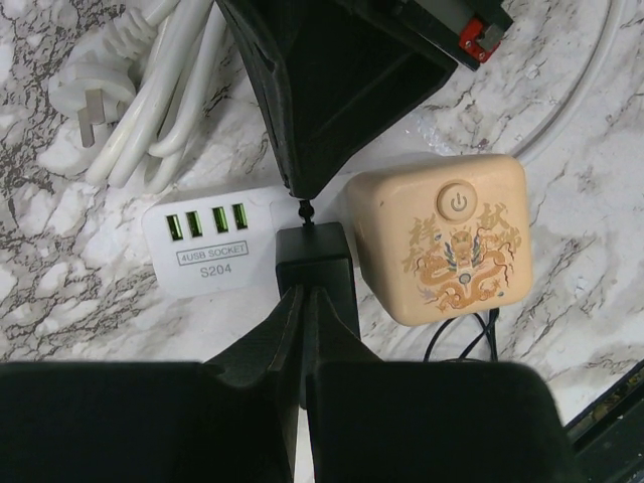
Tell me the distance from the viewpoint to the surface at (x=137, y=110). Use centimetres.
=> about 15.8 centimetres
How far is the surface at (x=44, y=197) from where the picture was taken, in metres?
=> about 0.205 metres
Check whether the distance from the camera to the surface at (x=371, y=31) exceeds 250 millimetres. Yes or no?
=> no
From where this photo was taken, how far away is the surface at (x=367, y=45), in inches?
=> about 4.7 inches
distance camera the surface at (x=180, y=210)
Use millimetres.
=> about 184 millimetres
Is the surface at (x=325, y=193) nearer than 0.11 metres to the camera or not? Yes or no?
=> no
